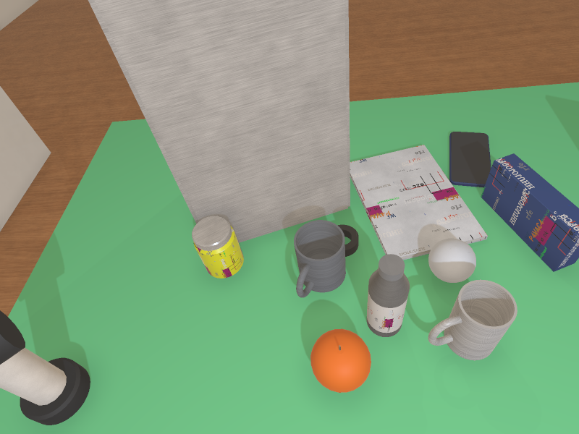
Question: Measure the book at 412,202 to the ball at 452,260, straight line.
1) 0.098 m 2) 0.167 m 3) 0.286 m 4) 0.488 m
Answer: 2)

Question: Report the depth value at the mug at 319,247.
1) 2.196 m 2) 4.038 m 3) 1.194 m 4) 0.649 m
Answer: 4)

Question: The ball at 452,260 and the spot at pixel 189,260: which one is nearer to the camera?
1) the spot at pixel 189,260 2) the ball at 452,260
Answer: 2)

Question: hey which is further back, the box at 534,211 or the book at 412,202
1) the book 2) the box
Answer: 1)

